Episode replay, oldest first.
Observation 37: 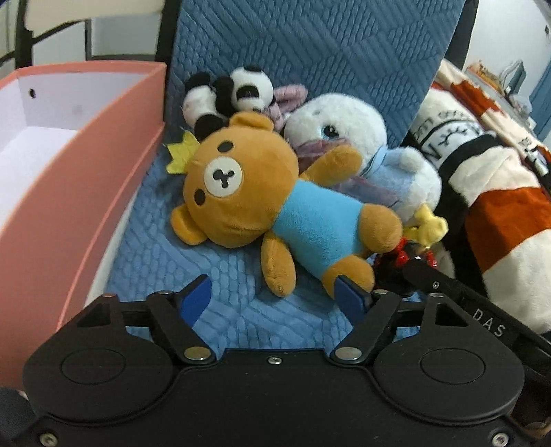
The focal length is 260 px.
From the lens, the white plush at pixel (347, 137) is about 27.4 cm away.
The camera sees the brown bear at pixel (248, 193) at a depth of 22.9 cm.
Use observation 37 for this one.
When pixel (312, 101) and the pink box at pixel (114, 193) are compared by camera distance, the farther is pixel (312, 101).
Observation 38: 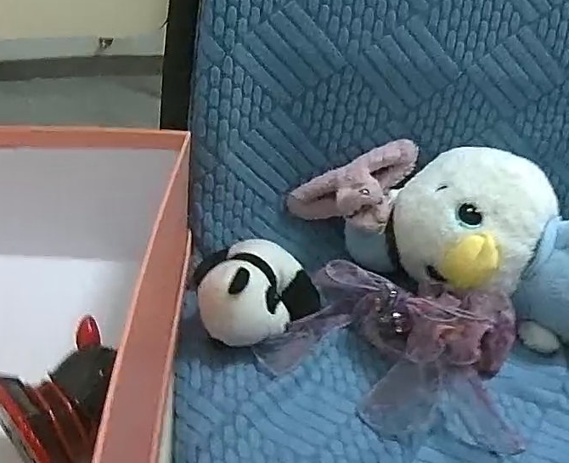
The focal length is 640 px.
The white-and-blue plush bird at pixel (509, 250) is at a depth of 46.9 cm.
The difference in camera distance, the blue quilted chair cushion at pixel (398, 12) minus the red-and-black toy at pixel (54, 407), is 15.1 cm.
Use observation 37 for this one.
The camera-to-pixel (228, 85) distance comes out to 26.4 cm.
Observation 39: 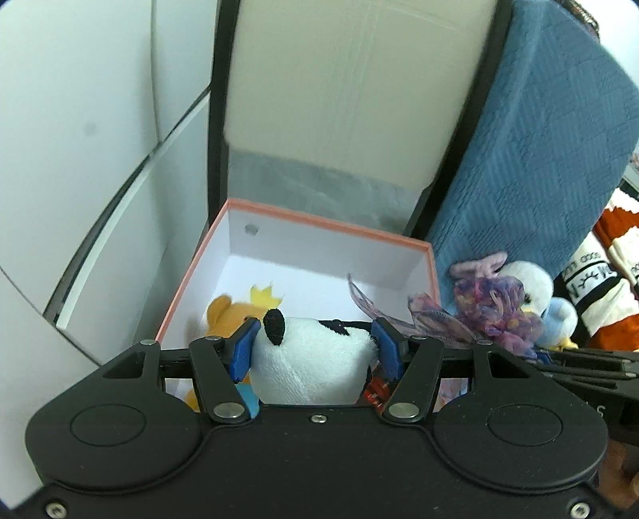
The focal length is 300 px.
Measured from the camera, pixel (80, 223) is 29.6 cm away.
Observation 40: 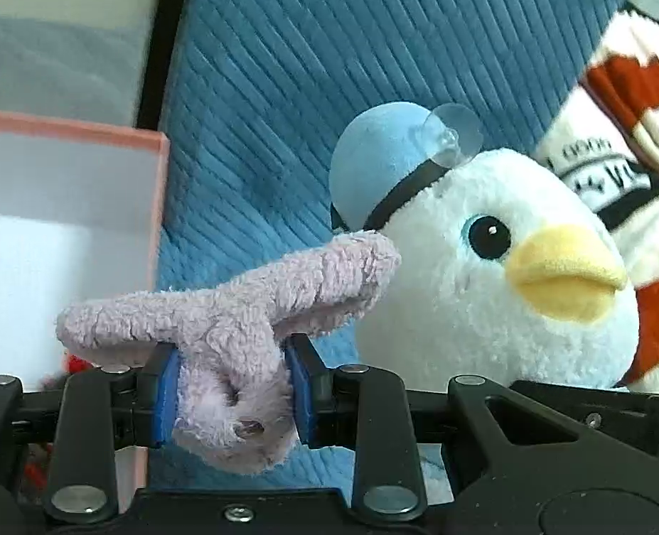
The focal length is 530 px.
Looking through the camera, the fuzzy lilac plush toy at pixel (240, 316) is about 13.5 cm away.
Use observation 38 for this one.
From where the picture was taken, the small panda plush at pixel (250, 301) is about 44.3 cm away.
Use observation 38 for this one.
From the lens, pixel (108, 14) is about 48.2 cm away.
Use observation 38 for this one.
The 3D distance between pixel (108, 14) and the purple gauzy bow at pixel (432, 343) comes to 35.6 cm.
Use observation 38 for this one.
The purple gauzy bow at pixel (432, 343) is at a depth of 42.4 cm.
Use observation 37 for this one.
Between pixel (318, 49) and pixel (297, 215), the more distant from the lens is pixel (318, 49).
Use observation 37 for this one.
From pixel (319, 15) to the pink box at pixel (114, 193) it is 31.4 cm.
